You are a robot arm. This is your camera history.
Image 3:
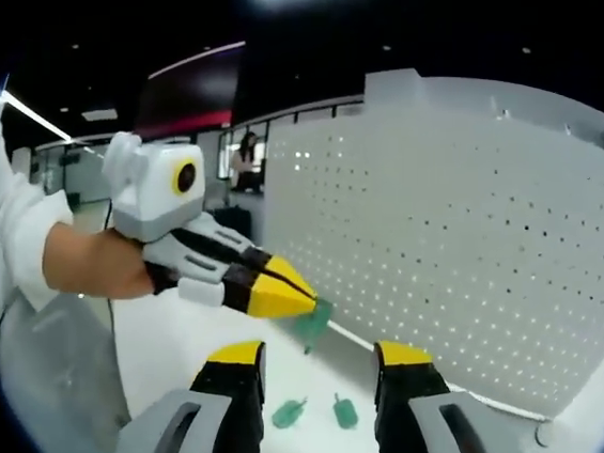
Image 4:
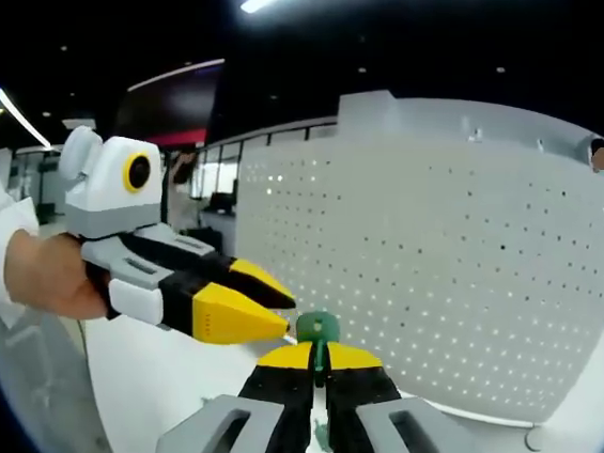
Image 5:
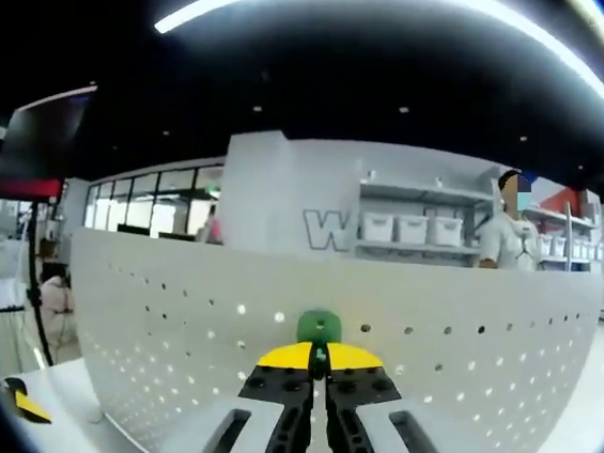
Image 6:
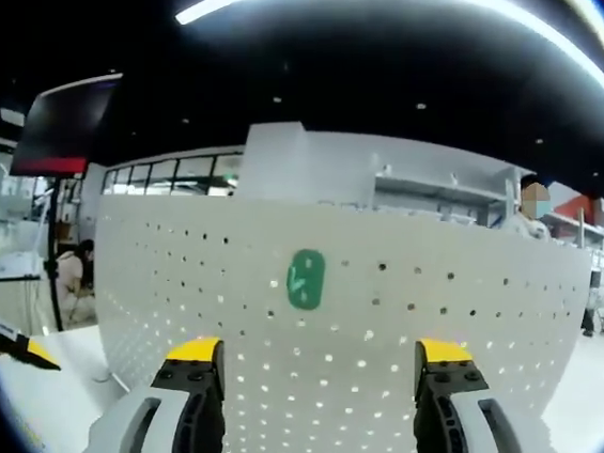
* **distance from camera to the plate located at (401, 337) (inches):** 5.4
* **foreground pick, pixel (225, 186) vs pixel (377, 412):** pixel (377, 412)
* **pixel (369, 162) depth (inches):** 99.2
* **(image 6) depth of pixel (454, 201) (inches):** 82.7
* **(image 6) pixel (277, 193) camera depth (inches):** 104.2
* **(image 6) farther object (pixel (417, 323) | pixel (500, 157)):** pixel (500, 157)
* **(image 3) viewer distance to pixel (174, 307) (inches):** 15.9
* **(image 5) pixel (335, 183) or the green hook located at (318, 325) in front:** green hook located at (318, 325)
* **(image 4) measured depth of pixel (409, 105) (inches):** 91.3
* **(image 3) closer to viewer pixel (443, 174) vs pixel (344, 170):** pixel (443, 174)
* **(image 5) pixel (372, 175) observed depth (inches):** 78.4
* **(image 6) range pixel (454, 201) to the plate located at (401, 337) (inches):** 101.4
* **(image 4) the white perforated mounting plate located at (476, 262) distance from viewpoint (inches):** 7.9
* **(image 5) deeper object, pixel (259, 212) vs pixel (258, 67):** pixel (259, 212)
